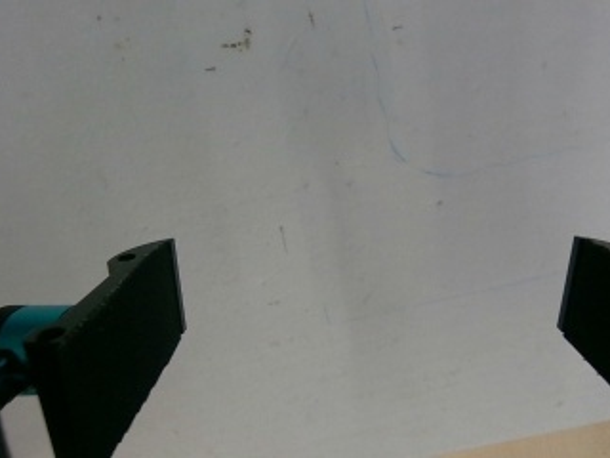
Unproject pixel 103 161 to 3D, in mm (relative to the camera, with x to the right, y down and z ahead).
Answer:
(-98, -33, 206)

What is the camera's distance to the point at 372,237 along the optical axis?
222 millimetres

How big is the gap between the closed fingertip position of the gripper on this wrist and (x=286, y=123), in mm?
109

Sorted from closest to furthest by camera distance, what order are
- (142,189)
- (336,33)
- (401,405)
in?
(336,33) < (142,189) < (401,405)

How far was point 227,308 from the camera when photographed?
23.4 centimetres

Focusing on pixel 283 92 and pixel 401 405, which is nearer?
pixel 283 92

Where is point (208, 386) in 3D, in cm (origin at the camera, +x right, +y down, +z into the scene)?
(-5.7, 9.4, 25.1)

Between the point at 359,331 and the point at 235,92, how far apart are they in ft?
0.480

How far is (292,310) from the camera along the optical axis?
0.235 m

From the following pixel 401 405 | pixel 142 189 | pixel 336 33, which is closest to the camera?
pixel 336 33

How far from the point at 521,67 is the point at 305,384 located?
8.26 inches

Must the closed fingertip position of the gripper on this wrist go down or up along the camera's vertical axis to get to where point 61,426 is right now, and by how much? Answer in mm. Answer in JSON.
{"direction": "down", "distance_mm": 22}

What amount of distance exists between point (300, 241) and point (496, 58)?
0.435ft

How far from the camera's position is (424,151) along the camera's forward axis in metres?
0.208

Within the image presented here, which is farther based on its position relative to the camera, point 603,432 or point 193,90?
point 603,432

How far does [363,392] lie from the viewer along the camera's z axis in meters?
0.255

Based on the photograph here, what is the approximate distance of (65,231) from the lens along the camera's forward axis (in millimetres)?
218

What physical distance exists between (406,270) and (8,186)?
0.208 m

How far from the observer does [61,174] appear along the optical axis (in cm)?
20.8

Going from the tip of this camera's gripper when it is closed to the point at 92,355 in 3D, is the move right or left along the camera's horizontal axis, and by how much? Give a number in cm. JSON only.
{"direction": "left", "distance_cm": 4.8}

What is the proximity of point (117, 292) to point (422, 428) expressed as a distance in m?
0.250

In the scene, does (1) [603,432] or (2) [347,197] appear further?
(1) [603,432]

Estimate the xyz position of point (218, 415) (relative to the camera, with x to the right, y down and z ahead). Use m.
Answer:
(-0.053, 0.115, 0.258)

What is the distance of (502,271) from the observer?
0.230m

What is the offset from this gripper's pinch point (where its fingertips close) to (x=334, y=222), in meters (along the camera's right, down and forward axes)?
(0.001, -0.010, 0.107)

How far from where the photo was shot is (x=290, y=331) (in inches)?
9.44

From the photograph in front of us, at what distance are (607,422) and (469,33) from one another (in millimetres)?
268
